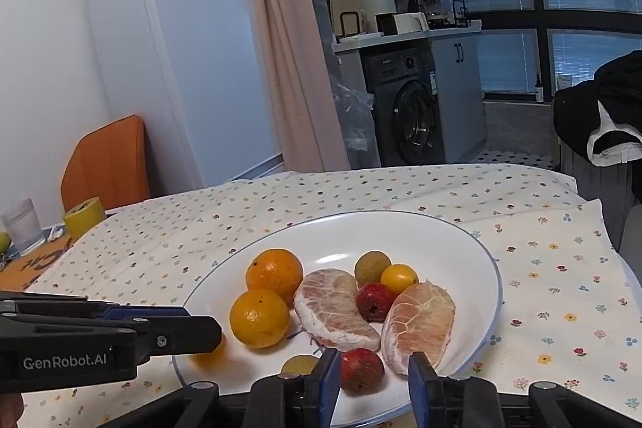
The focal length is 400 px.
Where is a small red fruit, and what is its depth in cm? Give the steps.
Pixel: (375, 298)
Opposite edges: (364, 318), (382, 284)
Size in the image = sqrt((382 - 364)**2 + (318 - 284)**2) = 38 px
Actual size ~ 2.4 cm
Depth = focal length * actual size / size in the image = 400 * 2.4 / 38 = 25.3 cm
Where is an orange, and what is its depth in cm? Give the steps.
Pixel: (278, 271)
Opposite edges: (251, 262), (300, 283)
Size in the image = sqrt((300 - 251)**2 + (283 - 262)**2) = 53 px
Actual size ~ 3.8 cm
Depth = focal length * actual size / size in the image = 400 * 3.8 / 53 = 28.7 cm
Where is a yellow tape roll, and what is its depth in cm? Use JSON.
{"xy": [84, 217], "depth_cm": 53.7}
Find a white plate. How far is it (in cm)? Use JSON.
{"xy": [440, 250], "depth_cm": 27.3}
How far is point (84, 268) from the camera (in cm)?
43.6
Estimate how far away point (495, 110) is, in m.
2.505
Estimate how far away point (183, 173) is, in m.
1.072
